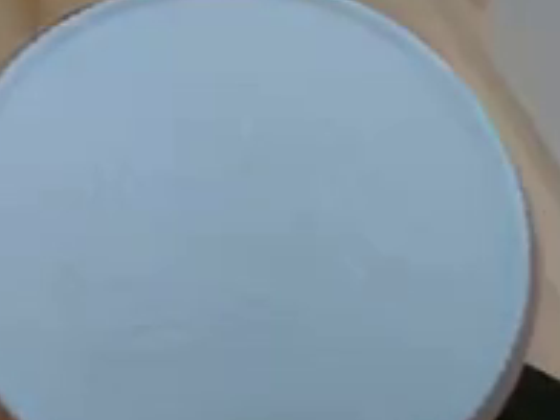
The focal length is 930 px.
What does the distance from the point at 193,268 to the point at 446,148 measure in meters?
0.022

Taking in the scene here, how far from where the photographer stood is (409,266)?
7.1 cm

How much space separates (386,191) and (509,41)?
207 millimetres

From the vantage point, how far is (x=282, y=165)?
73 mm

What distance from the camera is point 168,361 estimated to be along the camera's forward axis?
0.066 m

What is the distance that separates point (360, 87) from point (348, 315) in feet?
0.061

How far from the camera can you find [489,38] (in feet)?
0.914

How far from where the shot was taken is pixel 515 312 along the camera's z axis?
0.235ft

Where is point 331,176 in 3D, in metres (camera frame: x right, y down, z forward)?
(0.004, -0.003, 0.073)

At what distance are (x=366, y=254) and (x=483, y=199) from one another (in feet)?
0.034

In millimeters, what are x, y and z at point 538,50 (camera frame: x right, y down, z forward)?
(66, -42, 254)

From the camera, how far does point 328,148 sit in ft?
0.242

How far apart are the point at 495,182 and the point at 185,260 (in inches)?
0.98

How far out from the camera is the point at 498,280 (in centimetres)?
7.2

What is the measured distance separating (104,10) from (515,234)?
37 millimetres

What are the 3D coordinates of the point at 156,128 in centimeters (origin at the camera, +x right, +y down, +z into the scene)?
(-1.0, -0.6, 7.2)

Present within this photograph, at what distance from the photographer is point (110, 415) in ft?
0.209

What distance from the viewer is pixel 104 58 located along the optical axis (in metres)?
0.074
